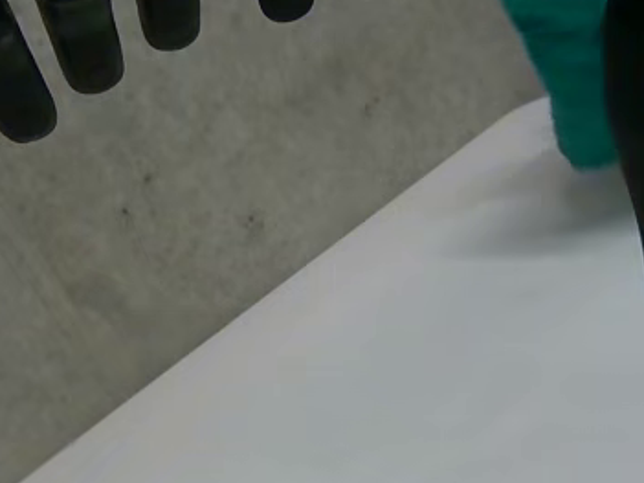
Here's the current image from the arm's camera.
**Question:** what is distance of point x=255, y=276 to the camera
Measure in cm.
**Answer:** 77.0 cm, roughly.

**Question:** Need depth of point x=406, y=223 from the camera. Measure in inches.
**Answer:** 29.9 in.

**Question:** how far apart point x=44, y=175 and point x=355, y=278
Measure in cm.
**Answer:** approx 29.9 cm

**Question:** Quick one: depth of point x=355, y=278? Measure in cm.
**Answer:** It's about 68.0 cm away.

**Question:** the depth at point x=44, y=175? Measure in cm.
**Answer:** 65.3 cm.

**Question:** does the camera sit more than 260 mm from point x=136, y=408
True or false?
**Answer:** true

